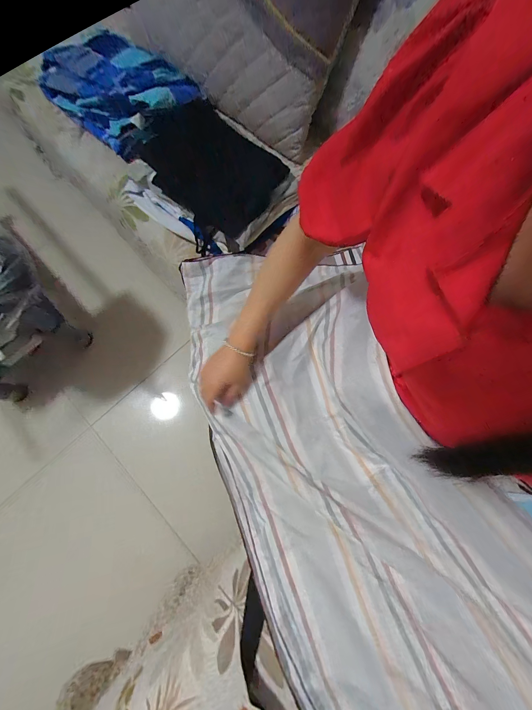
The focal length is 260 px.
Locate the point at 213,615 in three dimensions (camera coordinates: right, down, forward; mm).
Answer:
(-98, 485, 487)

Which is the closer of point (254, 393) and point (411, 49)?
point (411, 49)

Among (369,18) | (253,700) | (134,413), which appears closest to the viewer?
(253,700)

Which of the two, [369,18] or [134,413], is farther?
[134,413]

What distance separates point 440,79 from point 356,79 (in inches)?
27.20

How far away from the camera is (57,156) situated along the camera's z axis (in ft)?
3.020

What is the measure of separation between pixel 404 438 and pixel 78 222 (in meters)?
1.348

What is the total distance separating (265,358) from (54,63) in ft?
2.978

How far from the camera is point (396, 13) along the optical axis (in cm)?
55.5

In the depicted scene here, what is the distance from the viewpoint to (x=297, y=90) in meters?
0.755

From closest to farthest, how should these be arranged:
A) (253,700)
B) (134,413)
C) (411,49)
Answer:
(411,49) < (253,700) < (134,413)

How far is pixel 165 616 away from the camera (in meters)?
0.592

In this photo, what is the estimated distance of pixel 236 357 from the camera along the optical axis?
455 mm

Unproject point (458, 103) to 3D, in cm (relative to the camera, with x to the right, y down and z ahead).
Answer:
(12.8, -16.7, 17.4)

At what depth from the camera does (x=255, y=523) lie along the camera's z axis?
52.9 centimetres

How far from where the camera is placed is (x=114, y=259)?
1002 mm

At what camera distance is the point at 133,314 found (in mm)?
1214

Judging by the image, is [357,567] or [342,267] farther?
[342,267]

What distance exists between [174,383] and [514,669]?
3.577ft

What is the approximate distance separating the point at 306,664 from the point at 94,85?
1.302 meters

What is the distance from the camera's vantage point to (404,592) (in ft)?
1.420

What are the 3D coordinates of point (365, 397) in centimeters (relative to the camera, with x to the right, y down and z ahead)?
(14.9, 6.4, 39.1)

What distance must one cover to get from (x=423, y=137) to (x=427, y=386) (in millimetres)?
196
